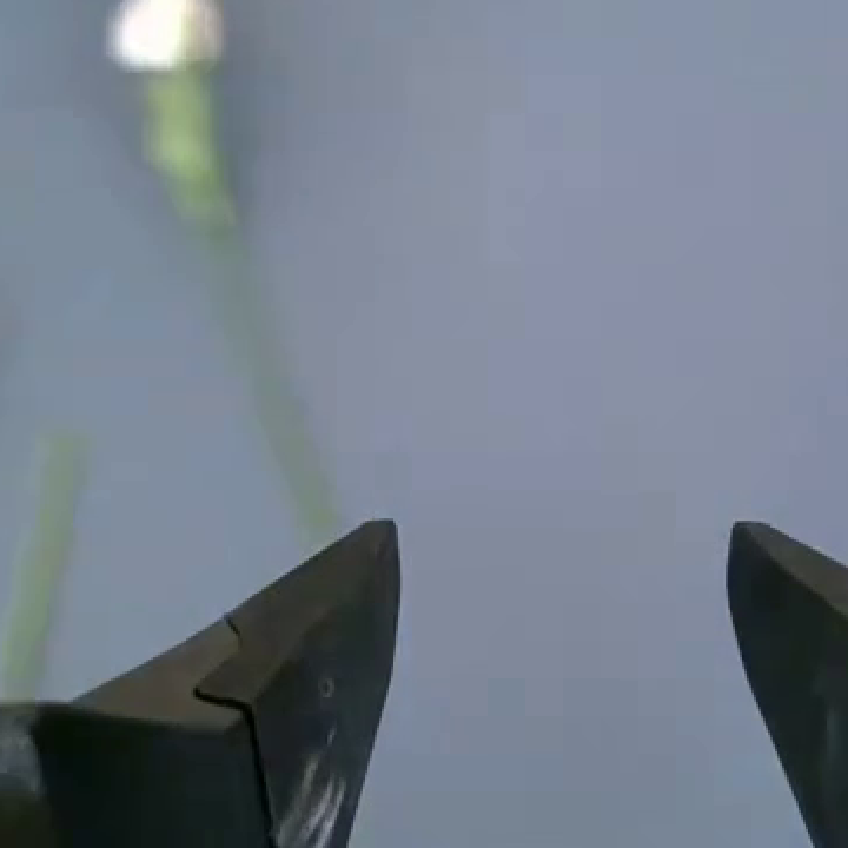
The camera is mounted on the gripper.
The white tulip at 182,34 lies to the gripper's left.
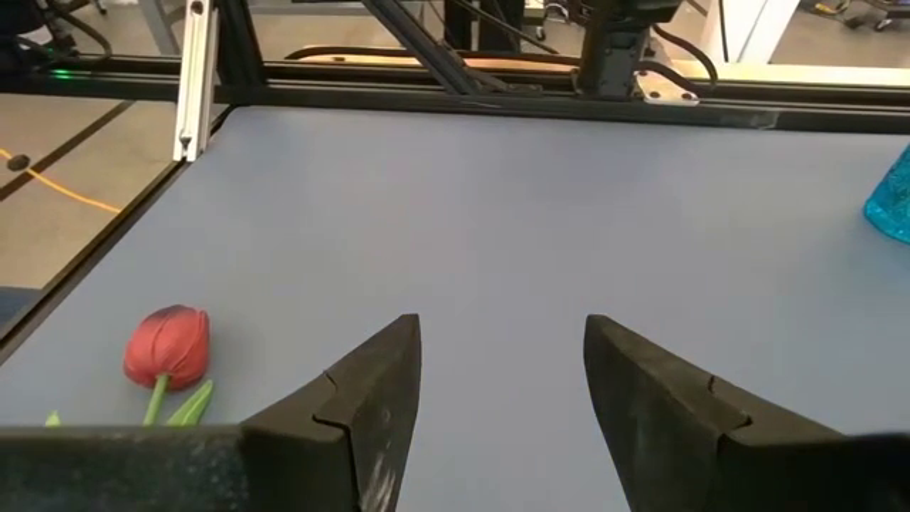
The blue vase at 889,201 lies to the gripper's right.
